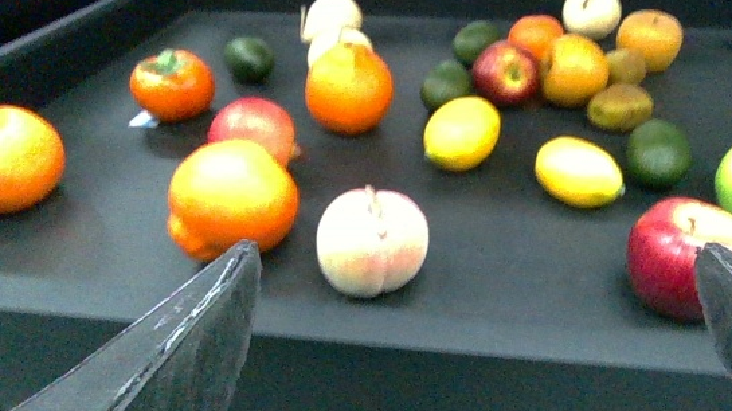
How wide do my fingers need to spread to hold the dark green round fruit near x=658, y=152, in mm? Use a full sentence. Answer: To grasp the dark green round fruit near x=658, y=152, the gripper must open about 57 millimetres.
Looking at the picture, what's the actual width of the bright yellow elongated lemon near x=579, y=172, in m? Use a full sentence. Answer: Edge to edge, the bright yellow elongated lemon near x=579, y=172 spans 0.085 metres.
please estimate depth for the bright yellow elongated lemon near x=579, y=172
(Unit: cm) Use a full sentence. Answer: From the lens, the bright yellow elongated lemon near x=579, y=172 is about 48.0 centimetres away.
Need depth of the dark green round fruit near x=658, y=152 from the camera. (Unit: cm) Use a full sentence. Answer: From where the picture was taken, the dark green round fruit near x=658, y=152 is about 50.4 centimetres away.
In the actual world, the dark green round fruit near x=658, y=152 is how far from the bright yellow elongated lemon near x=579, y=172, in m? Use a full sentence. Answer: The distance separating the dark green round fruit near x=658, y=152 and the bright yellow elongated lemon near x=579, y=172 is roughly 0.087 metres.
